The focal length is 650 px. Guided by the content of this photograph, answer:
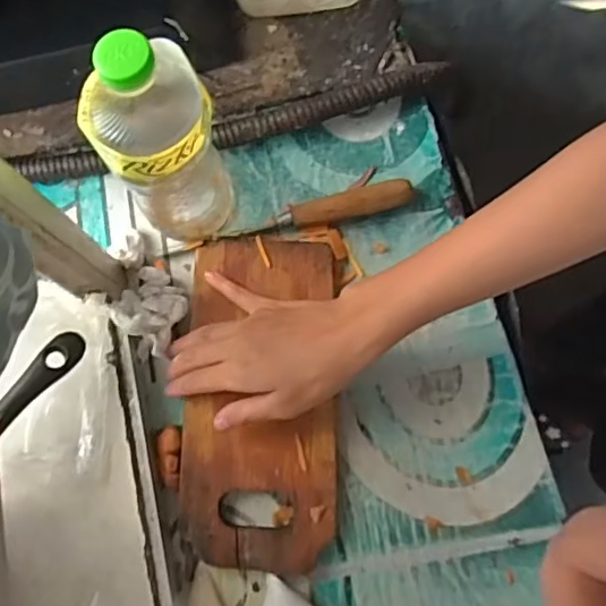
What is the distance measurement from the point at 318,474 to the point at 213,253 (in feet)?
0.59

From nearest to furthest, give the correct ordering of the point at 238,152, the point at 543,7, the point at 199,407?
the point at 199,407
the point at 238,152
the point at 543,7

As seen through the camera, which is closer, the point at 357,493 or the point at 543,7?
the point at 357,493

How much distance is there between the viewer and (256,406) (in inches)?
18.08

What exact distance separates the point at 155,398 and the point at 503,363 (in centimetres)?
26.8

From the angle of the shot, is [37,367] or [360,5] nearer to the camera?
[37,367]

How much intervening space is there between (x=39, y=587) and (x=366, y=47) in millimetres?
494

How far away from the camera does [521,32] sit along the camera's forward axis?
54.99 inches

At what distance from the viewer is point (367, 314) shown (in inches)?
16.75

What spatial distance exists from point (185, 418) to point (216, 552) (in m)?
0.09

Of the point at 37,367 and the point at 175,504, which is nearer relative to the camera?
the point at 37,367

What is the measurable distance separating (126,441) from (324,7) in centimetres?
40.0

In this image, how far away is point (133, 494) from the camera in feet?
1.57

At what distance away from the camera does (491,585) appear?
0.51 m

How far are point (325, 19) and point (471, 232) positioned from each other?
0.28 meters

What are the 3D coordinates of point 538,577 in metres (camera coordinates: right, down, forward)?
(0.152, 0.175, 0.505)

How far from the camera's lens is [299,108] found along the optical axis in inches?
20.63

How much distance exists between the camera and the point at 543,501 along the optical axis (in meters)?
0.52

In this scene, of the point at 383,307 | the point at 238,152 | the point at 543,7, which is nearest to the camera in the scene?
the point at 383,307

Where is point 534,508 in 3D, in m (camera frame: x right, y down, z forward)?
(0.156, 0.135, 0.516)

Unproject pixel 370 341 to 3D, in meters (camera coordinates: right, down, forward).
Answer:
(0.039, 0.019, 0.428)

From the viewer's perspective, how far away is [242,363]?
45.0cm

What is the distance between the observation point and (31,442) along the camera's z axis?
1.580 ft
